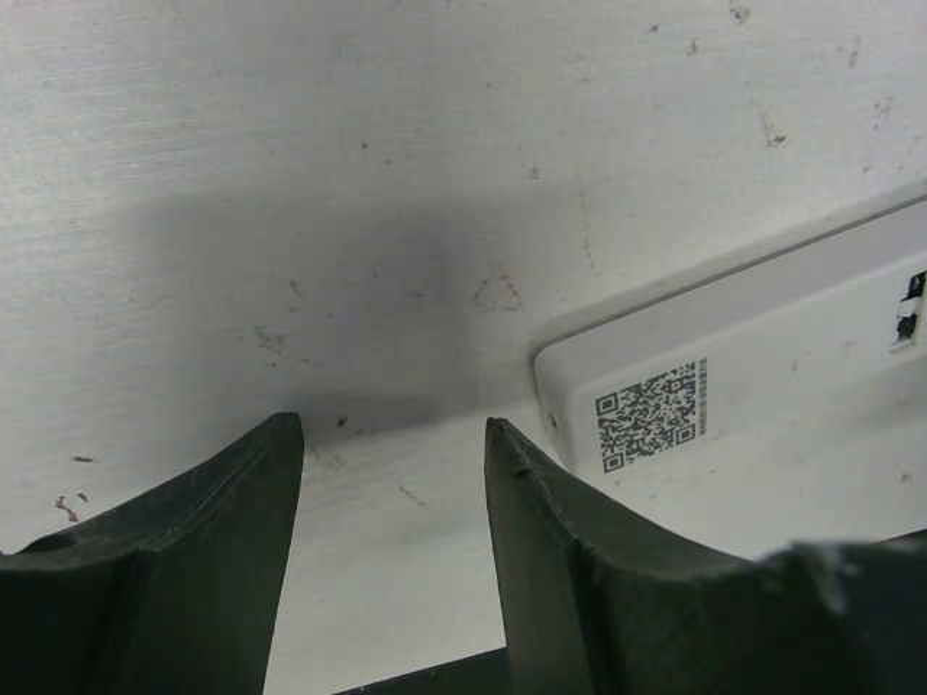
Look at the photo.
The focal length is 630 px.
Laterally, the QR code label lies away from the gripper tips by 6.2 centimeters to the right.
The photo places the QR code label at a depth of 15.0 centimeters.
